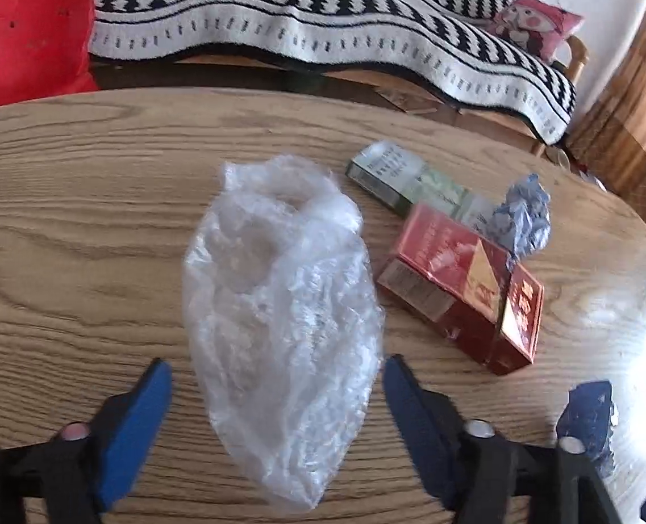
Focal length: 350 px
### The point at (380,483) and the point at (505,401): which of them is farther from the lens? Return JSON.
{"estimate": "point at (505,401)"}

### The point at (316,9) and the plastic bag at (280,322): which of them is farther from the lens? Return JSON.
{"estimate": "point at (316,9)"}

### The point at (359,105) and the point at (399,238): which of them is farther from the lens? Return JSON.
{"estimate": "point at (359,105)"}

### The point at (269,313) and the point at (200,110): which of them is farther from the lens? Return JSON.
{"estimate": "point at (200,110)"}

